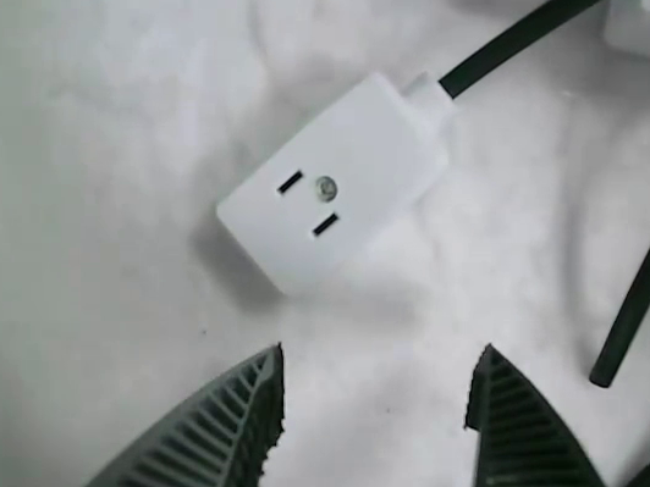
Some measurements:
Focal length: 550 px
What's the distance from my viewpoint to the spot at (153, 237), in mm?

about 129 mm

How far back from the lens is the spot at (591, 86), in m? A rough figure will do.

about 0.12 m

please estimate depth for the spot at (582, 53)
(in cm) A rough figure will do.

about 12 cm

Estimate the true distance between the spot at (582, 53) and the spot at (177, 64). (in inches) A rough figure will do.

about 3 in

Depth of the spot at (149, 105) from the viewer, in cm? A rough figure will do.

about 12 cm

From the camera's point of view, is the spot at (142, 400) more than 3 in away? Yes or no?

yes

